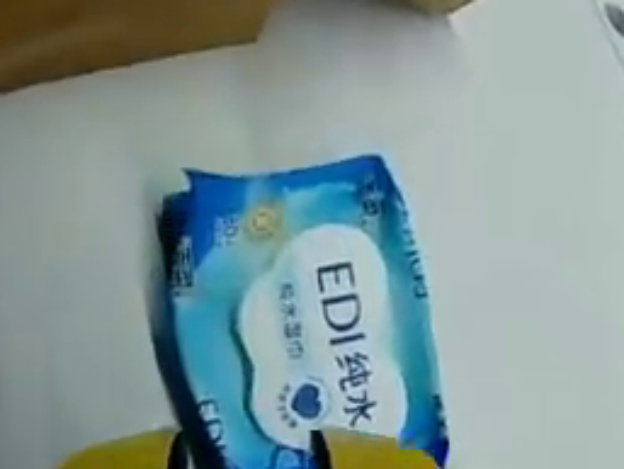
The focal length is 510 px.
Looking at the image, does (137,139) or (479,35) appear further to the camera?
(479,35)

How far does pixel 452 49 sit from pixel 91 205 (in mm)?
251

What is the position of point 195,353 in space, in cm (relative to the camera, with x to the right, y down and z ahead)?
(-4.9, 5.2, 21.3)

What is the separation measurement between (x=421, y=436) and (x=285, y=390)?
2.87 inches

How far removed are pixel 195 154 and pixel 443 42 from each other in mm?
187

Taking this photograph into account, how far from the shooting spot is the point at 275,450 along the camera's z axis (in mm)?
213

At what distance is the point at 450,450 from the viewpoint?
0.890 feet

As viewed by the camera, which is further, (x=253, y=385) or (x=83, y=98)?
(x=83, y=98)

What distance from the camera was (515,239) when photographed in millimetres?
310

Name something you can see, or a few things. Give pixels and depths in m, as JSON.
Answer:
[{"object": "blue wipes pack", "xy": [314, 338], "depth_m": 0.223}]

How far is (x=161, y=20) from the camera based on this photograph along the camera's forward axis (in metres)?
0.225

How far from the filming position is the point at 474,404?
0.281 m

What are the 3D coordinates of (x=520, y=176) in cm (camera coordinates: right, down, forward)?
(14.0, -3.7, 32.1)

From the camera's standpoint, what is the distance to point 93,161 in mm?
242

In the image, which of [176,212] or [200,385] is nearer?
[200,385]

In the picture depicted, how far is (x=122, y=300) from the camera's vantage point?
23.5 cm

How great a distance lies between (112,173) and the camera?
244 millimetres

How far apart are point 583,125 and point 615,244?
0.093m
